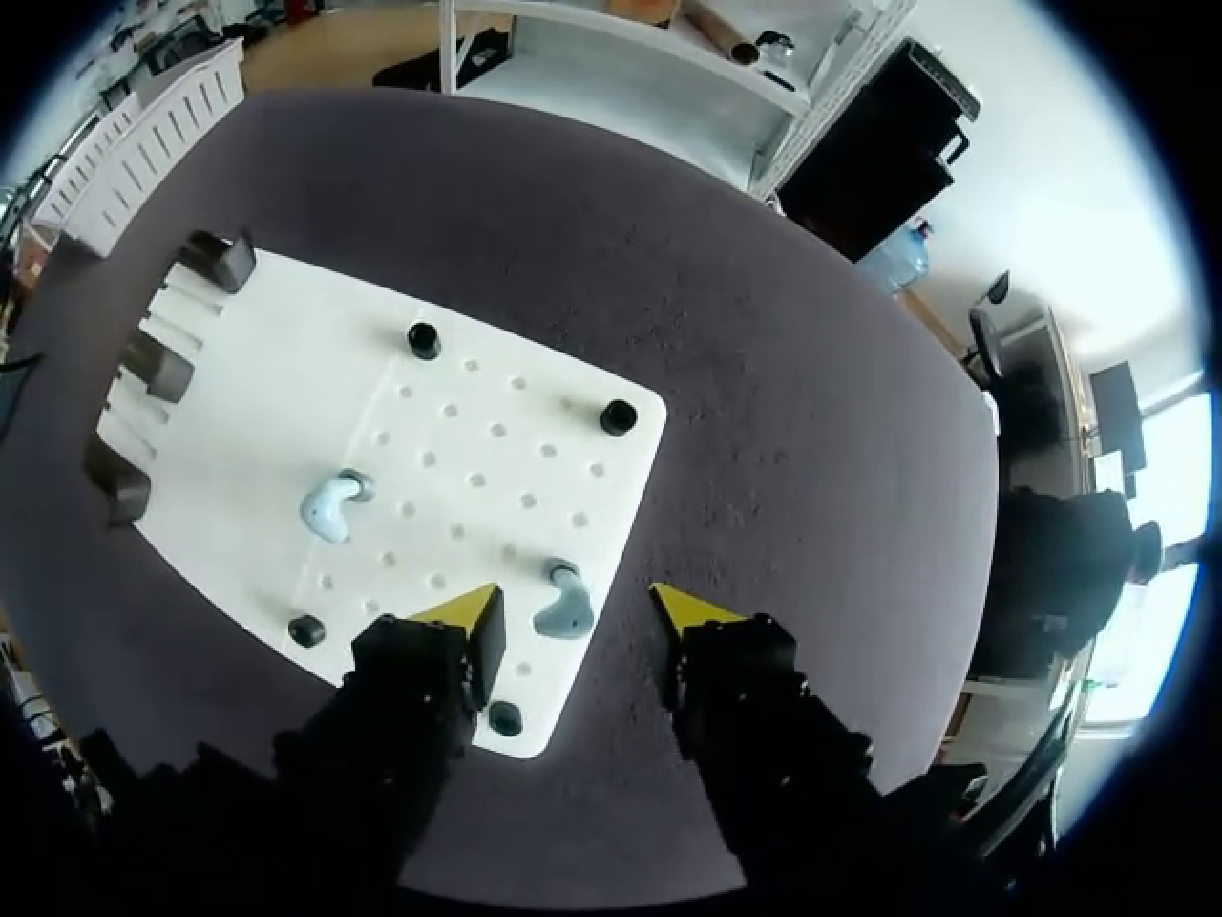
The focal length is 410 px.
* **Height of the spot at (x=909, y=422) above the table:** 0.0 cm.
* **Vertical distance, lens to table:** 15.6 cm.
